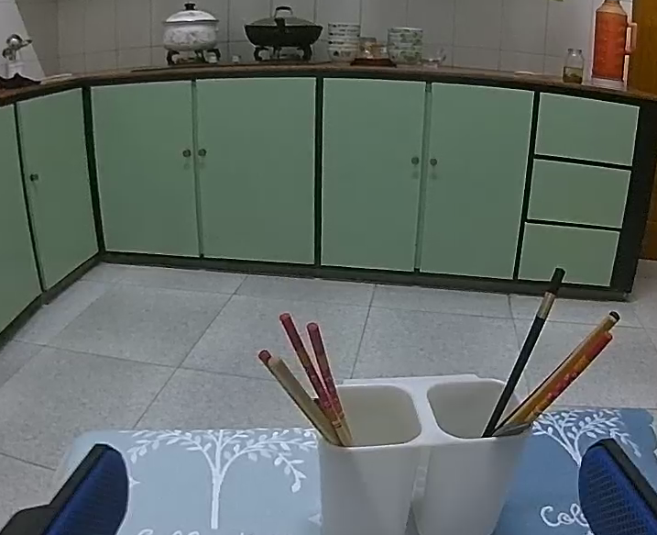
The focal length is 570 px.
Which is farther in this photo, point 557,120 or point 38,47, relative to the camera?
point 38,47

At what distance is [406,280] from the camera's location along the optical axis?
2.06m

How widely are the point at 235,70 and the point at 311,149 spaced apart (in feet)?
1.28

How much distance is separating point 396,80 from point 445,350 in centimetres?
88.8

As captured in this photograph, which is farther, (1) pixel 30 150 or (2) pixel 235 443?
(1) pixel 30 150

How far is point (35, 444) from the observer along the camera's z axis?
1.21m

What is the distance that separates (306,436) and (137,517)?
0.18m

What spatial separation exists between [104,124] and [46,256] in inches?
22.25

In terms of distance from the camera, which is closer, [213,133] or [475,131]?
[475,131]

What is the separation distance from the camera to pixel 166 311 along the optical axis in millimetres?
1865

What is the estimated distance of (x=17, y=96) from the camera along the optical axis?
159.5 centimetres

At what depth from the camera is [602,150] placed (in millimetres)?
1733

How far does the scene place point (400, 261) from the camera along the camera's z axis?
6.676 ft

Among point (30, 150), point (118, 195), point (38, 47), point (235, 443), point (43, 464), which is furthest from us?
point (38, 47)

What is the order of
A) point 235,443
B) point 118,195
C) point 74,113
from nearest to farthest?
point 235,443
point 74,113
point 118,195

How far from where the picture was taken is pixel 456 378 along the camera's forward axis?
0.42 m

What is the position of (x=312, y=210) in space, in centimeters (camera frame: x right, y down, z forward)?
(-5.6, -20.5, 202.3)

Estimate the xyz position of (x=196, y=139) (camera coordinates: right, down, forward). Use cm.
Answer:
(-48.7, -46.9, 199.6)

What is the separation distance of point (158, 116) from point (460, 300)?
129.8cm

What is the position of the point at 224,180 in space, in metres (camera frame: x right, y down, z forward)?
(-0.383, -0.321, 2.037)

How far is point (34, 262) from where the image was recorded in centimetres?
177.6

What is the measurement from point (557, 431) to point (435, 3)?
2062 mm

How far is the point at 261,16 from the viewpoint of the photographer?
2282 millimetres
